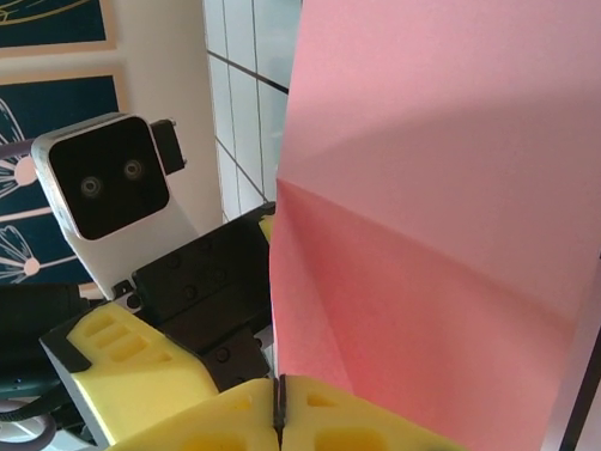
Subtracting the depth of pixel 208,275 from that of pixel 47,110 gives 41.0 cm.
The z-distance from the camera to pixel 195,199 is 70.7 cm.
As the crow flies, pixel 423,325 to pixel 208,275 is 9.2 cm.
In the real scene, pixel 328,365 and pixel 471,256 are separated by 5.2 cm, point to point.
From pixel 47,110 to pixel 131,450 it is 63.5 cm.
